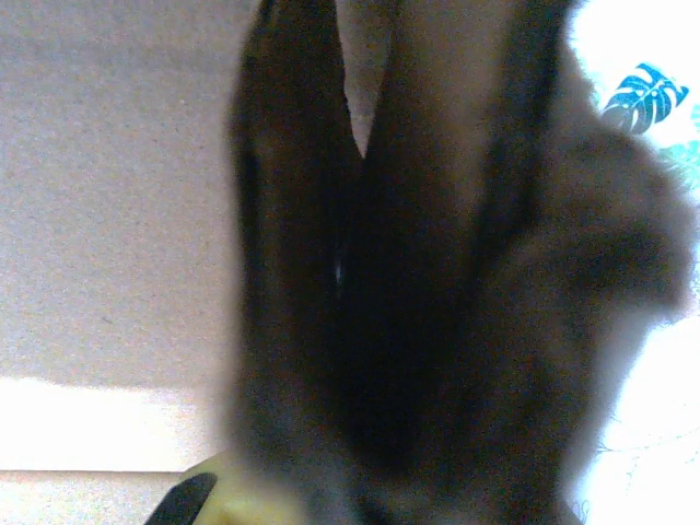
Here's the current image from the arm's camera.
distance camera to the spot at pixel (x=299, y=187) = 20.8 cm
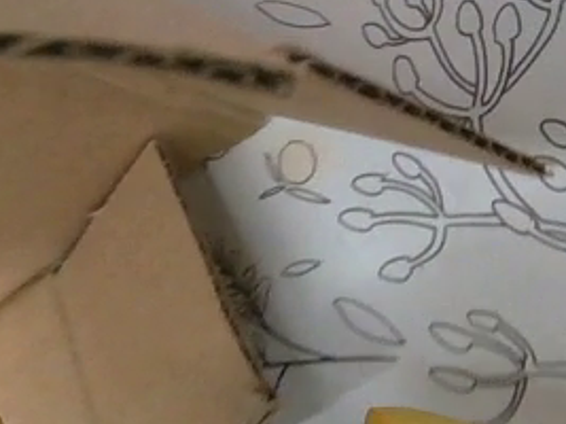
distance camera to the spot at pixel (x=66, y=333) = 15.3 cm
